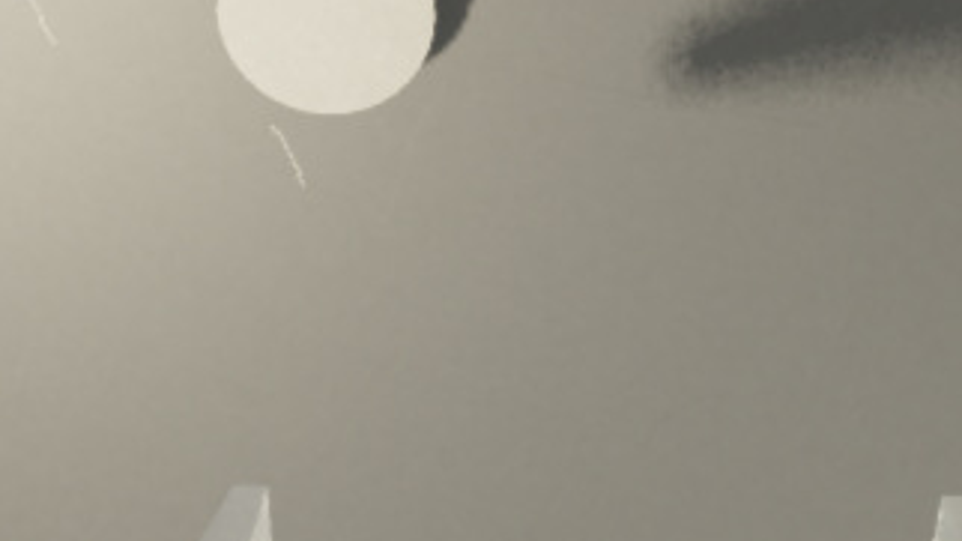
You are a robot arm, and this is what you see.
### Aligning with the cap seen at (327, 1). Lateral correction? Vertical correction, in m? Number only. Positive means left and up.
[0.041, 0.030]

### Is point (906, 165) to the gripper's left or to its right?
right

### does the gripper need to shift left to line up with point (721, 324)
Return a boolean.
false

